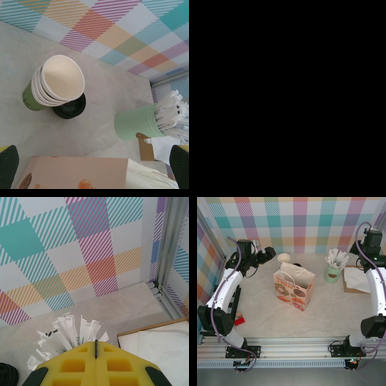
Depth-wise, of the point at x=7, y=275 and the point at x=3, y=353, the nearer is the point at x=7, y=275.
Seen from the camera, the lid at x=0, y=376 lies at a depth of 443 millimeters.
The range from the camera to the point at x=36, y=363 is 250 millimeters.
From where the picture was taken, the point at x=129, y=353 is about 74 millimeters away.
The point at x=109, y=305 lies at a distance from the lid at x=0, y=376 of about 399 millimeters.
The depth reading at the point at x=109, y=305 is 559 millimeters.
